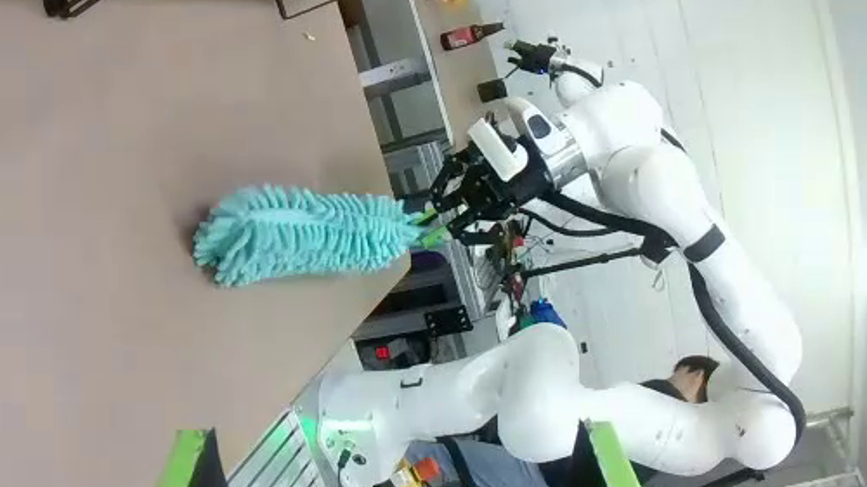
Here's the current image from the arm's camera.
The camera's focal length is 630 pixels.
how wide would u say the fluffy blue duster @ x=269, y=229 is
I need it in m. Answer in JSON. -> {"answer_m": 0.089}
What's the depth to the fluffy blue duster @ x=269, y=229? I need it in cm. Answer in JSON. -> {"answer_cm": 57.2}
